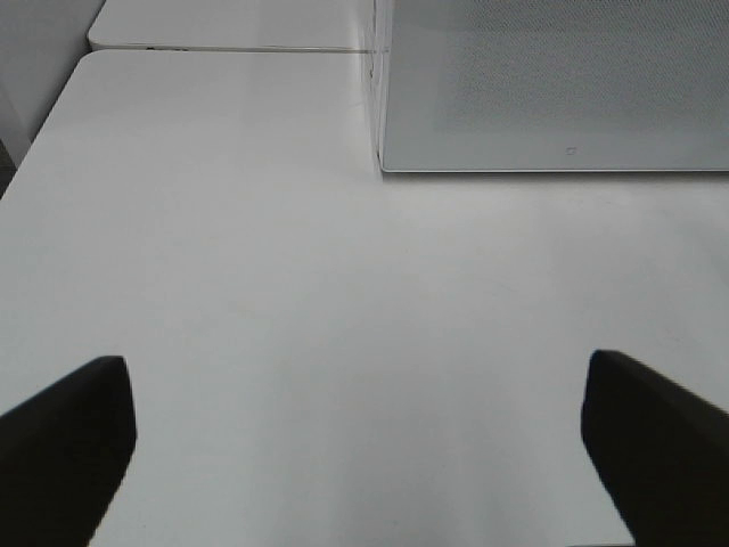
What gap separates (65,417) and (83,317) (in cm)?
38.3

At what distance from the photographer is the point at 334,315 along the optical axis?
443 mm

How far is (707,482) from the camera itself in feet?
0.275

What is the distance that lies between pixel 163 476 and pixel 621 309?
14.05 inches

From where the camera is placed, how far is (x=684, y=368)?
416mm

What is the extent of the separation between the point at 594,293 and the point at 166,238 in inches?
14.31

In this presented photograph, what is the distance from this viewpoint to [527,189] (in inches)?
21.21

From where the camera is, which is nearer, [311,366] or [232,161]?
[311,366]

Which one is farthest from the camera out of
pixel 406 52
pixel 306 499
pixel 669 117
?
pixel 669 117

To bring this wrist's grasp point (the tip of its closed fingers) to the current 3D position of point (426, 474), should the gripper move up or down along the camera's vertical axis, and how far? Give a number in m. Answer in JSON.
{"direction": "down", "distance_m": 0.113}

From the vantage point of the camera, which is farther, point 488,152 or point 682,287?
point 488,152

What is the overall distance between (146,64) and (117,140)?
145 mm

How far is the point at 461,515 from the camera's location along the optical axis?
347 millimetres

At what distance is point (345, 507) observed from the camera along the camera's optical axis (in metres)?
0.349

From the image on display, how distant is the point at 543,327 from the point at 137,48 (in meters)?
0.582

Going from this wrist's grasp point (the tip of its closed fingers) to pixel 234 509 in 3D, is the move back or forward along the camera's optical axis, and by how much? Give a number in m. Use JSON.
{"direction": "forward", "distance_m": 0.226}

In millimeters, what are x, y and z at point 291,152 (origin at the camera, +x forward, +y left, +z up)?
(573, 73, 98)

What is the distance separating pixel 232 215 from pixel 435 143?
0.643ft

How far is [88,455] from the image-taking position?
0.102 meters

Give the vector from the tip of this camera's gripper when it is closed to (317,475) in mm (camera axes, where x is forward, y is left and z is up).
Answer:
(241, 29, -113)

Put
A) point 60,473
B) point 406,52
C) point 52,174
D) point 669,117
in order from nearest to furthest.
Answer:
point 60,473 → point 406,52 → point 669,117 → point 52,174

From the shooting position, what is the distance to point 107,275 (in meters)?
0.466

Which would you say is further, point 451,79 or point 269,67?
point 269,67

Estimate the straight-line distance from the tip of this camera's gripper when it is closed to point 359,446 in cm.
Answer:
27.3

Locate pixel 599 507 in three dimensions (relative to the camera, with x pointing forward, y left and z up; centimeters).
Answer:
(35.2, -14.7, -16.0)

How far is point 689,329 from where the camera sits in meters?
0.437

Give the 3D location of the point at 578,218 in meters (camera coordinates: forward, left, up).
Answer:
(0.515, -0.196, 0.028)
